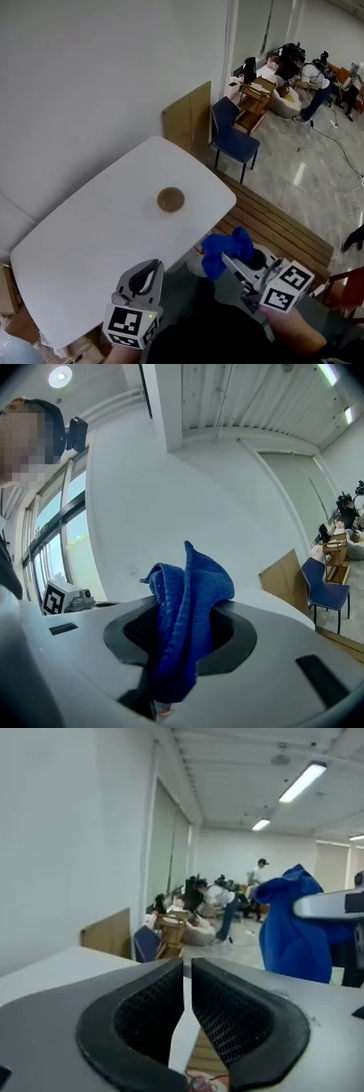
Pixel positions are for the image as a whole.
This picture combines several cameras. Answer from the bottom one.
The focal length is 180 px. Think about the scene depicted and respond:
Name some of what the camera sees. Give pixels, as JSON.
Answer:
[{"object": "blue cloth", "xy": [296, 928]}]

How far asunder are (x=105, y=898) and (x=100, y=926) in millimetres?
198

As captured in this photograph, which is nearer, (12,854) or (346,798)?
(12,854)

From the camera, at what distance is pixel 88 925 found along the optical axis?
43.56 inches

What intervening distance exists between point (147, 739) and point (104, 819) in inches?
40.55

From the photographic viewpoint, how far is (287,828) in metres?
4.12

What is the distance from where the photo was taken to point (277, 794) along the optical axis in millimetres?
2711

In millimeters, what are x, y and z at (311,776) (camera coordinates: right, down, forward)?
(1446, -1391, 1423)

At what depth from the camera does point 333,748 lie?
110.5 cm

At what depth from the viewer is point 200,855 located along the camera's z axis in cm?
448.3

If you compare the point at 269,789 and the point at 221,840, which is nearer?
the point at 269,789

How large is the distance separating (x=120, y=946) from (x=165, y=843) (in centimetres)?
211.0

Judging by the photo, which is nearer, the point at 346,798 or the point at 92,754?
the point at 92,754

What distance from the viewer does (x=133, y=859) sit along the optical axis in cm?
156.8

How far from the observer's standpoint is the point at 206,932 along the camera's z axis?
331.1cm

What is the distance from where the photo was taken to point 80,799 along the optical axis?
0.77 m

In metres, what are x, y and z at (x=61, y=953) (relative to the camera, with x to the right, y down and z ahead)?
(-0.490, 0.197, 0.699)

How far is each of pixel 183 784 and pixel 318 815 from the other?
336.4 centimetres
